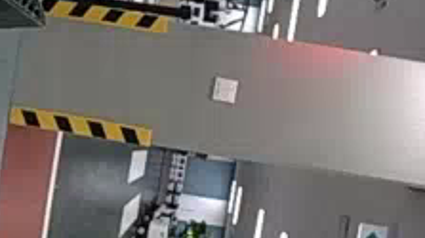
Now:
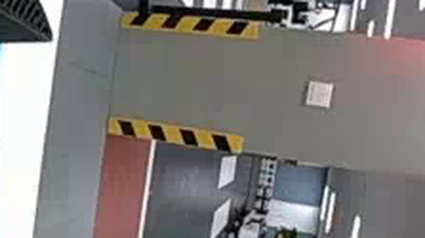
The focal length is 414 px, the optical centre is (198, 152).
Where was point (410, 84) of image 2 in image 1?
[306, 84]
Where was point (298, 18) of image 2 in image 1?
[209, 16]
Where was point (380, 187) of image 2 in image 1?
[281, 180]
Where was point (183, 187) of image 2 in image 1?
[92, 182]
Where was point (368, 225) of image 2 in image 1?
[271, 217]
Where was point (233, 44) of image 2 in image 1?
[143, 38]
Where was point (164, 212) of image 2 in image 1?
[71, 206]
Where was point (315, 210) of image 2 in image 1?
[223, 203]
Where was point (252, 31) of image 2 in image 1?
[161, 26]
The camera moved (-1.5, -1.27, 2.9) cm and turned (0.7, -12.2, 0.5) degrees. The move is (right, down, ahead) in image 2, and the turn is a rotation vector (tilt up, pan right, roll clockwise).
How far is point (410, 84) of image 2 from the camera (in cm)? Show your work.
Same point in image 1: (306, 84)
Lens distortion: small
Without the rotation = (306, 84) rotated by (-0.7, 12.2, -0.5) degrees = (406, 82)
Parallax in x = 406 − 410 = -4 px, too small to triangulate
Estimated depth ≈ 206.9 cm
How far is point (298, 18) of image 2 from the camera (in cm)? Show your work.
Same point in image 1: (209, 16)
Lens distortion: small
Without the rotation = (209, 16) rotated by (-0.7, 12.2, -0.5) degrees = (298, 17)
Parallax in y = 17 − 18 = -1 px, too small to triangulate
Estimated depth ≈ 922.3 cm
